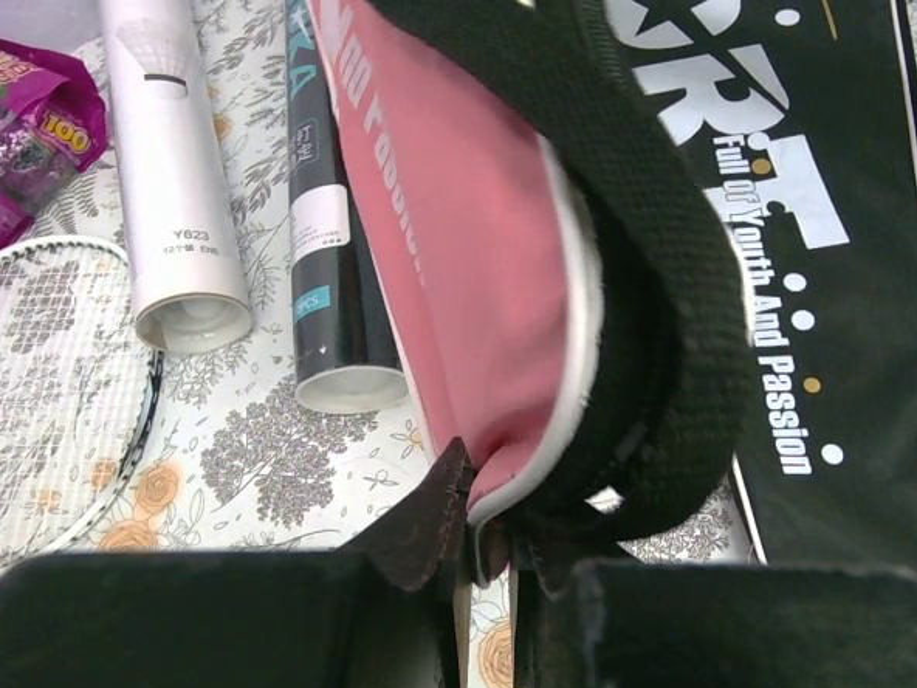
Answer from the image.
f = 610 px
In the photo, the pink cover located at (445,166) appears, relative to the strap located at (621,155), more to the left.
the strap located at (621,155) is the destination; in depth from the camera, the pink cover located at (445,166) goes closer
